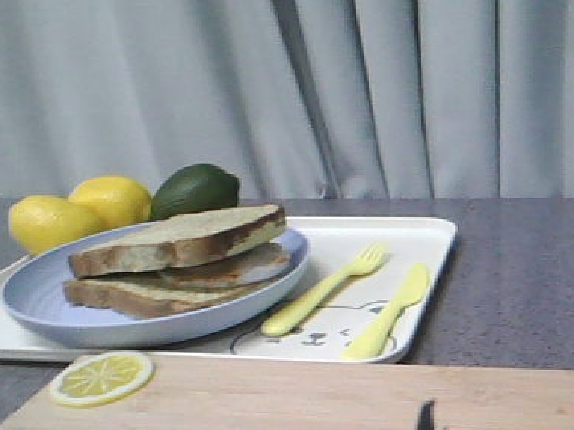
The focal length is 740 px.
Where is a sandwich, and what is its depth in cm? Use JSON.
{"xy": [192, 261], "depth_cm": 50.3}
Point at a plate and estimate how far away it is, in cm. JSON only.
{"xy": [33, 299], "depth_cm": 55.5}
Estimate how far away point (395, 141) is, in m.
0.765
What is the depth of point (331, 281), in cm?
57.4
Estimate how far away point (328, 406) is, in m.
0.406
